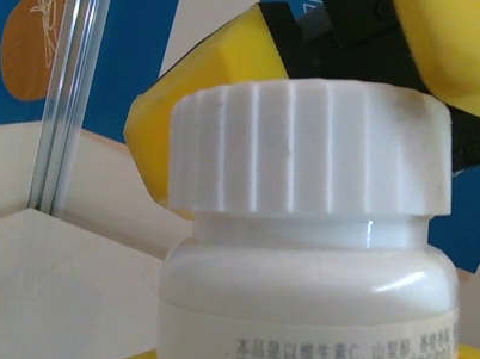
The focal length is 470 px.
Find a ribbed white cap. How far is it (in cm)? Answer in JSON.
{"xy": [291, 148], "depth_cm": 5.1}
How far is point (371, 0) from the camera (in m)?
0.128
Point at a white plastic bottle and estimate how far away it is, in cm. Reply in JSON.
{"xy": [307, 339], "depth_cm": 4.9}
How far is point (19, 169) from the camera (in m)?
0.672
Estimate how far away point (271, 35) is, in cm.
12.5
